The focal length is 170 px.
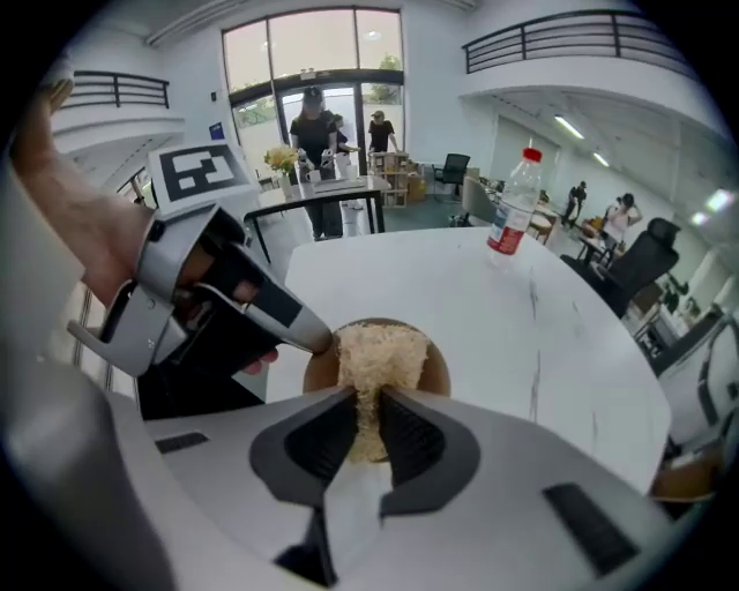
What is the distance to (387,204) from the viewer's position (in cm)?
283.4

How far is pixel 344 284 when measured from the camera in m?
0.28

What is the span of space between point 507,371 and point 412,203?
11.511ft

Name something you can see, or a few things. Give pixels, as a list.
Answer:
- clear bottle (510, 219)

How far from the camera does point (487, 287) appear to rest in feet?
0.88

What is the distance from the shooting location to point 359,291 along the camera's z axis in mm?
271

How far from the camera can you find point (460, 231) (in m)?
0.42

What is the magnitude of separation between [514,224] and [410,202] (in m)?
3.27

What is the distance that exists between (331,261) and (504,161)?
5733mm

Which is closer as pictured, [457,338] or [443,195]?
[457,338]

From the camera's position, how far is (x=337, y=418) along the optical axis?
75 millimetres

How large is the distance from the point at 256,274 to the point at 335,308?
0.498 feet

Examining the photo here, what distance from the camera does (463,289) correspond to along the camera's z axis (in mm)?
268

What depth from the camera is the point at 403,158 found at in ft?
7.34

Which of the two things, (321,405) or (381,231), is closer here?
(321,405)

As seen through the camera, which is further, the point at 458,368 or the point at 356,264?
the point at 356,264

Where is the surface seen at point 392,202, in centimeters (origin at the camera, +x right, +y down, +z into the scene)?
(36.5, -169.6, 280.7)

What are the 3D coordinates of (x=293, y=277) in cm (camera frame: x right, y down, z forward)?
(-14.2, -4.0, 30.3)
